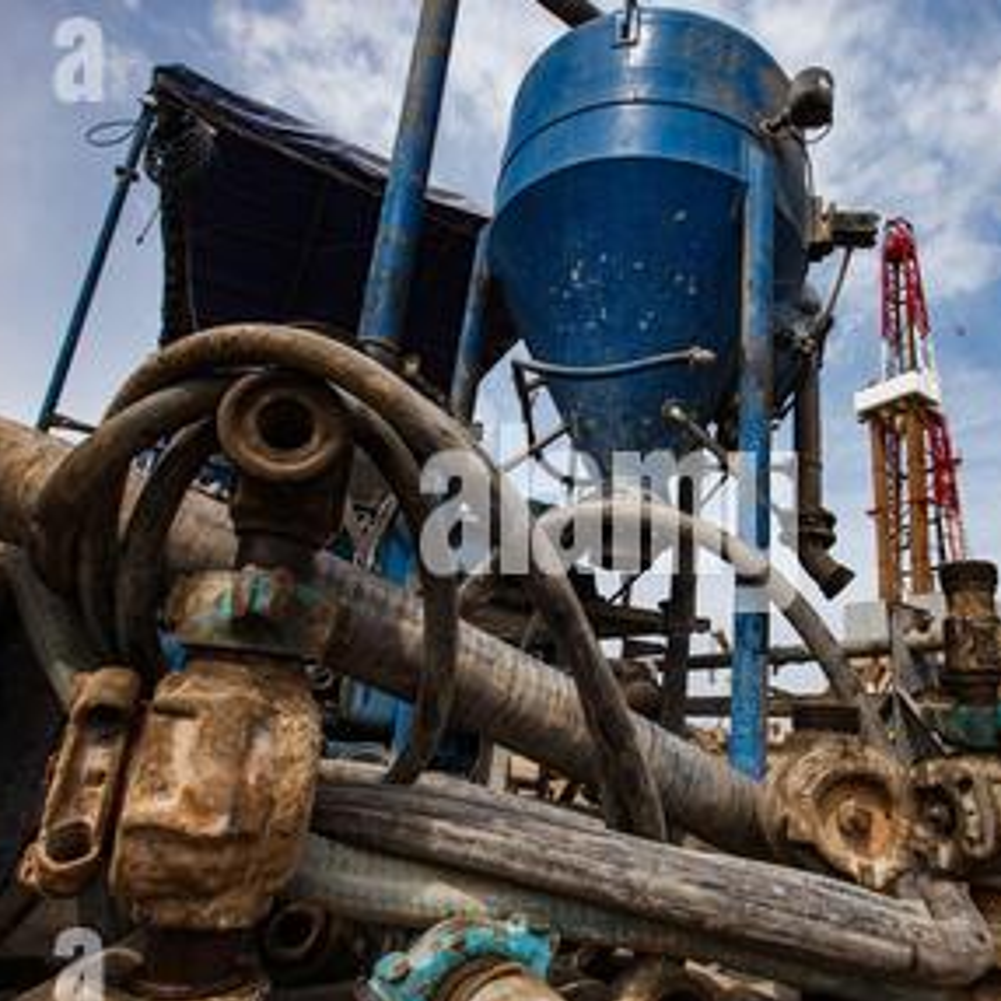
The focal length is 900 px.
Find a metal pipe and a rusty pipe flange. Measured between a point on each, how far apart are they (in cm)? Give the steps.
Metal pipe: pixel (638, 918), depth ≈ 161.1 cm
Rusty pipe flange: pixel (477, 992), depth ≈ 127.2 cm
Gap in the image plane ≈ 24.2 cm
Depth gap = 161.1 − 127.2 = 33.9 cm
Total distance = √(gap in the image plane² + depth gap²) = √(24.2² + 33.9²) = 41.7 cm
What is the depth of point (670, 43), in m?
5.262
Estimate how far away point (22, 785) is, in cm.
196.2
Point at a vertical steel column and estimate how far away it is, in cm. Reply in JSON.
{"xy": [757, 463], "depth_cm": 472.2}
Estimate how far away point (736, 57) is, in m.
5.393
